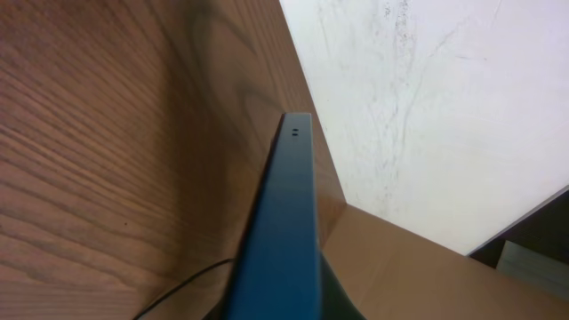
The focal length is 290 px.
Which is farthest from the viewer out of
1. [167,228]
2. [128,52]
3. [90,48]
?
[167,228]

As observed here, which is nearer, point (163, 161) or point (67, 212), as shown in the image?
point (67, 212)

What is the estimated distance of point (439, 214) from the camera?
0.629 meters

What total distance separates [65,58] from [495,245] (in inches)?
37.02

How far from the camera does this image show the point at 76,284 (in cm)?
24.8

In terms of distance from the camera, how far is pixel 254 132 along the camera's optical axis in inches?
15.12

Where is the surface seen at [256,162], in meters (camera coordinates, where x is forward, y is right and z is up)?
(0.414, -0.044, -0.003)

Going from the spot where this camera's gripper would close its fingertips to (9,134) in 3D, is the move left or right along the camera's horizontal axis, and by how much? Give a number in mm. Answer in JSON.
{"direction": "left", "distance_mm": 168}

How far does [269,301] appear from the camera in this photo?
0.060 metres

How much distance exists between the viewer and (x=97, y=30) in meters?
0.193

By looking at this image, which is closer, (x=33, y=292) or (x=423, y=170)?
(x=33, y=292)

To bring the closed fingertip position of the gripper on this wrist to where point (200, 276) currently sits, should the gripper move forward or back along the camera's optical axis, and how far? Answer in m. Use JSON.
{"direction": "back", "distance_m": 0.023}

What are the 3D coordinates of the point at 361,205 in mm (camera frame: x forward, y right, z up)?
(885, 228, -139)

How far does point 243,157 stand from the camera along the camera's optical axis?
384 millimetres

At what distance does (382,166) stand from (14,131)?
536 mm

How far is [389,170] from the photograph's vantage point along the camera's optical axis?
1.864 feet

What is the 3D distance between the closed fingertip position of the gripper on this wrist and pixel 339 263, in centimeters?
80.9

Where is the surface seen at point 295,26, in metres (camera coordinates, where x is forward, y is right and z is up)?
(0.357, 0.011, 0.166)

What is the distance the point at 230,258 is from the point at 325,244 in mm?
492

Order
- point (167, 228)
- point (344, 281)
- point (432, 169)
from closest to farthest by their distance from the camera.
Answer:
point (167, 228) → point (432, 169) → point (344, 281)

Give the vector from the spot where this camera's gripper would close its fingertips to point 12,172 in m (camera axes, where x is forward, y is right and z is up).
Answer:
(0.087, -0.175, 0.026)

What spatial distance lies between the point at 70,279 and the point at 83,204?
0.071 m

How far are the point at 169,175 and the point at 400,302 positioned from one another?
0.270 metres

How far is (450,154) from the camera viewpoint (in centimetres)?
41.6

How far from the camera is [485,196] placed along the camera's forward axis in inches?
18.14

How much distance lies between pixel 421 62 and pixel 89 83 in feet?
0.995

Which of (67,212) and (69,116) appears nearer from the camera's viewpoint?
(69,116)
